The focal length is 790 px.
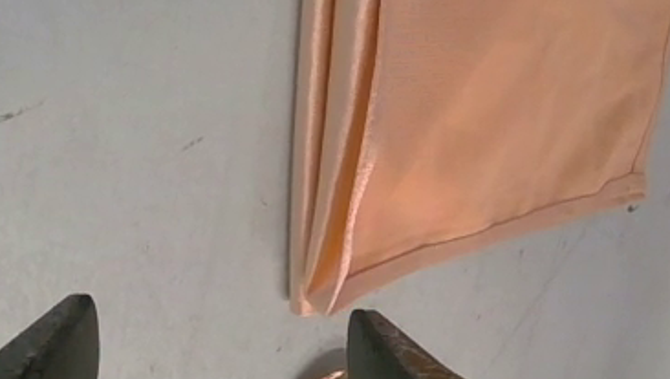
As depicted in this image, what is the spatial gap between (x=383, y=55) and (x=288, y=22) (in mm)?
41

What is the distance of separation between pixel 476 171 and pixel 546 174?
54 mm

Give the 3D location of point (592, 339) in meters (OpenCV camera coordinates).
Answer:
(0.145, 0.087, 0.469)

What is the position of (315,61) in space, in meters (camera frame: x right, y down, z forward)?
(-0.007, -0.039, 0.246)

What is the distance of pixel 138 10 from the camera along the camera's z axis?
0.679 ft

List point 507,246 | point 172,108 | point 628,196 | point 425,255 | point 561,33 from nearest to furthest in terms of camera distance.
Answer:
1. point 172,108
2. point 425,255
3. point 561,33
4. point 507,246
5. point 628,196

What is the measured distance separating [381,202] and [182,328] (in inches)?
3.55

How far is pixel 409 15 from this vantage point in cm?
27.6

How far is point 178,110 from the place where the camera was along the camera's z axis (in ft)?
0.736

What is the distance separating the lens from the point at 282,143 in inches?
10.15

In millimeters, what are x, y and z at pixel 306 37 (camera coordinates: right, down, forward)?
(-10, -47, 246)

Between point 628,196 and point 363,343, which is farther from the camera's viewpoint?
point 628,196

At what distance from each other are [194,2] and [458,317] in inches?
8.00

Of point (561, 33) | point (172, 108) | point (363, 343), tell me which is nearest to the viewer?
point (363, 343)

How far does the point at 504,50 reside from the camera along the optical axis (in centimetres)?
32.2

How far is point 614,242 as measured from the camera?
0.448 metres

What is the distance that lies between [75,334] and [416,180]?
0.199 m

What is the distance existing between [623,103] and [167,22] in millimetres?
261

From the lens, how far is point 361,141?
253 mm

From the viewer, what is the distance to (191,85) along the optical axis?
8.88 inches

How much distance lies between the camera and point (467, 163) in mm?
326

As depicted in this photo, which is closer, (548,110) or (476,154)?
(476,154)

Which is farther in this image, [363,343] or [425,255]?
[425,255]
